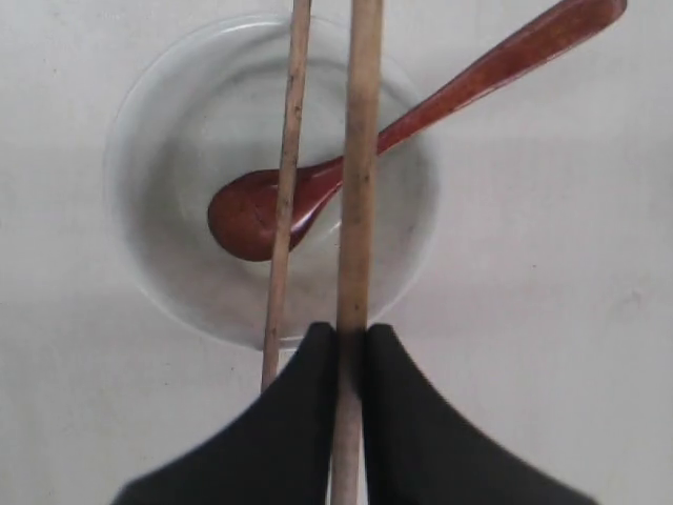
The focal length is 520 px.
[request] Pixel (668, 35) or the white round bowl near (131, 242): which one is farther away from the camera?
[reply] Pixel (668, 35)
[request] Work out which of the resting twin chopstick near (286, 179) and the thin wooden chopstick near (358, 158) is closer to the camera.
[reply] The thin wooden chopstick
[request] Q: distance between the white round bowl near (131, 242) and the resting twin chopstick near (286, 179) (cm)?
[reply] 6.2 cm
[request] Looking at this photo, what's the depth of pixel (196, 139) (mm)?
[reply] 225 mm
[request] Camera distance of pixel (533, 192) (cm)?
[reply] 27.1 cm
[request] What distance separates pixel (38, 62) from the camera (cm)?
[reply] 21.6 cm
